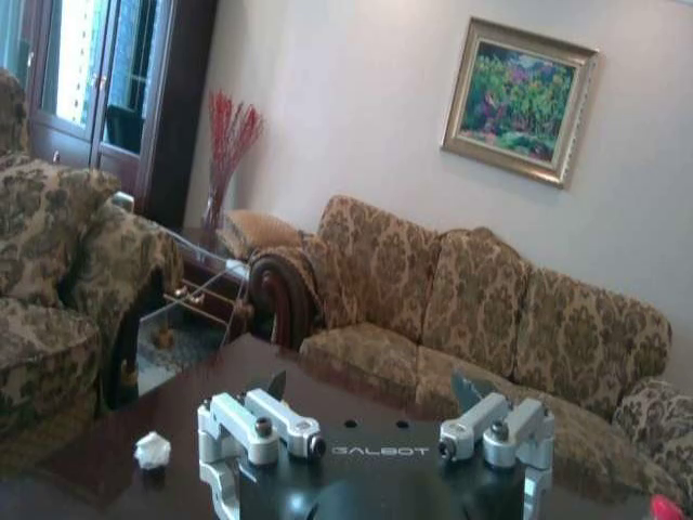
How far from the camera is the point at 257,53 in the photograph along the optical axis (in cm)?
256.1

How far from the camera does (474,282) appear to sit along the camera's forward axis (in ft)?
6.735

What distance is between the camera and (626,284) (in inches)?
85.55

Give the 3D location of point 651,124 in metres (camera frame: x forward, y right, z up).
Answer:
(2.122, 1.819, 0.637)

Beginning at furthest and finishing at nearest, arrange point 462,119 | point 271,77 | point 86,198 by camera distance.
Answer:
point 271,77, point 462,119, point 86,198

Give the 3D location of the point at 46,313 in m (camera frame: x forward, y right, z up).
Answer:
(0.994, -0.877, -0.107)

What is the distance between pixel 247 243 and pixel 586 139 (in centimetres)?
213.4

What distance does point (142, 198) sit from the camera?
2.306 m

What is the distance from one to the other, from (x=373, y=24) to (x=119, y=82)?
174.8cm

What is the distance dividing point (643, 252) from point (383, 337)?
1.698 meters

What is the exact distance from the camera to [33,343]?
2.887ft

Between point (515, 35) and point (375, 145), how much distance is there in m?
1.022

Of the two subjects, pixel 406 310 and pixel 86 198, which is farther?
pixel 406 310

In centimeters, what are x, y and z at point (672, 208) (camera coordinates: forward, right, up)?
(211.6, 194.5, 25.0)

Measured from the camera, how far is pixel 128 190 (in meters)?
2.303

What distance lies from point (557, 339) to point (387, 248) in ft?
3.338

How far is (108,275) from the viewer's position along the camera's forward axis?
3.718 ft

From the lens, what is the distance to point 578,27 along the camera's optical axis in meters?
2.177

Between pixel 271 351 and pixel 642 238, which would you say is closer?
pixel 271 351

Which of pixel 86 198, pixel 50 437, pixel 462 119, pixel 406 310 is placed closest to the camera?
pixel 50 437

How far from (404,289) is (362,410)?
116.2 cm

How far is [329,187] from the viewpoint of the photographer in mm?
2494

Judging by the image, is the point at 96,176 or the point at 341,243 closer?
the point at 96,176
